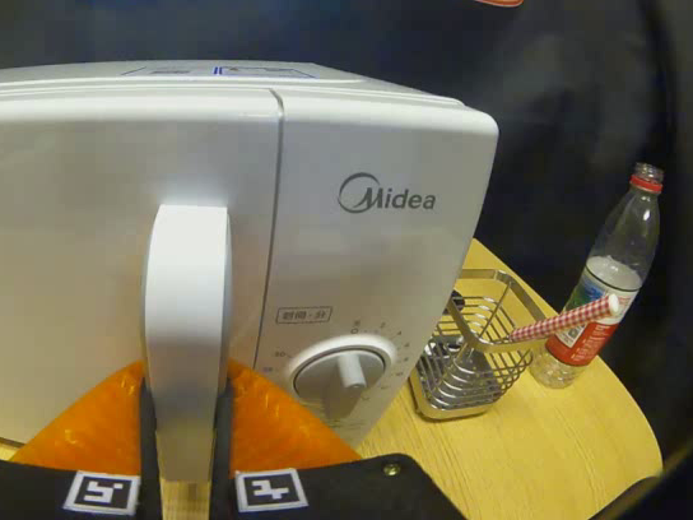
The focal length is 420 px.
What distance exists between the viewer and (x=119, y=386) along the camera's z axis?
0.348 ft

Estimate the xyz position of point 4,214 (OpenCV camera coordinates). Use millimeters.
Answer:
(-92, -12, 85)

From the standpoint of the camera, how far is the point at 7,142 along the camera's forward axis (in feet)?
0.246

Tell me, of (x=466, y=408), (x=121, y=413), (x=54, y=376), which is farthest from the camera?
(x=466, y=408)

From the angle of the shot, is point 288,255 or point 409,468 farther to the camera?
point 288,255

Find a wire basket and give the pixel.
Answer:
(473,346)

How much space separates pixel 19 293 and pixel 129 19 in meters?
0.441

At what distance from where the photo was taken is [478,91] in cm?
50.4

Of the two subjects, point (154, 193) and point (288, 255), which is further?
point (288, 255)

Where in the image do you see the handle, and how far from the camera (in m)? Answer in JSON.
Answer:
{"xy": [187, 324], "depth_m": 0.094}

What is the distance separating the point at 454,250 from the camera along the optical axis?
134mm

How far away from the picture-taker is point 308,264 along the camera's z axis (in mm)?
119

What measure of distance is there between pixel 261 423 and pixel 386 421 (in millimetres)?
197

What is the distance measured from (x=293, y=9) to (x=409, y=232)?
42.5cm

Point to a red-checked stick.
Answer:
[559, 320]

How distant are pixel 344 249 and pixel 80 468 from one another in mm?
95

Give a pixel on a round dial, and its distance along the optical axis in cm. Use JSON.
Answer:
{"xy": [339, 374], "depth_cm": 14.3}

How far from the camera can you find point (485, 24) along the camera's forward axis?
18.13 inches

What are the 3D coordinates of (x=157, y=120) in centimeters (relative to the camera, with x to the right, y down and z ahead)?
(-4.3, -3.8, 8.5)

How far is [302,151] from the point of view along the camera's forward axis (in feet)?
0.325

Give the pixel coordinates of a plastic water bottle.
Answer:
(604, 279)

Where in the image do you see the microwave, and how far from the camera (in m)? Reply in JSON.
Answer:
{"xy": [24, 235], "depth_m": 0.090}

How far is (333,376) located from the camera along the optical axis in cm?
14.6
